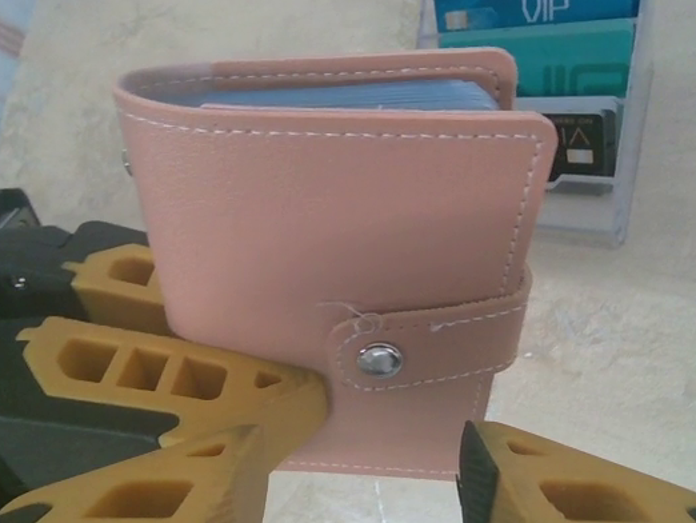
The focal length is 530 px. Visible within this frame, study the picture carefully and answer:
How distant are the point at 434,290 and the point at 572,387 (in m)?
0.178

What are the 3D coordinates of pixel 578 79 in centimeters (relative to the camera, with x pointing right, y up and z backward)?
(10.3, 8.1, -23.0)

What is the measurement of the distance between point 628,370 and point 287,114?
0.219 m

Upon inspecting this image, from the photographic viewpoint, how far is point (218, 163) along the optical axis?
9.1 centimetres

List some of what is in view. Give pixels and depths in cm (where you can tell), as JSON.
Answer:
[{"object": "clear plastic stand", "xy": [627, 196]}, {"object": "card holder", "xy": [328, 222], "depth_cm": 9.6}]

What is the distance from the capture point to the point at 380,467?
13.9 centimetres

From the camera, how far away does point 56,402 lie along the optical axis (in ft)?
0.333

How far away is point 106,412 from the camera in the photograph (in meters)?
0.102

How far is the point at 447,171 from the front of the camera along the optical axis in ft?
0.294

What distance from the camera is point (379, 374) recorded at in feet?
0.378

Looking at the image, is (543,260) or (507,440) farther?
(543,260)

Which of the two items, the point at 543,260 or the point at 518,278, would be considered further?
the point at 543,260

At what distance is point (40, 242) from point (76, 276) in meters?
0.019

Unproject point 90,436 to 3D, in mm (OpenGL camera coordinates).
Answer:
(-48, -33, -100)

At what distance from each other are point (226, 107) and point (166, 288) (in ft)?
0.148

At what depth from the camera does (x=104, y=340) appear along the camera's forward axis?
115 millimetres

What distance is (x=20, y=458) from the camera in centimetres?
10.3

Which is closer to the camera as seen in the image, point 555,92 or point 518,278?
point 518,278
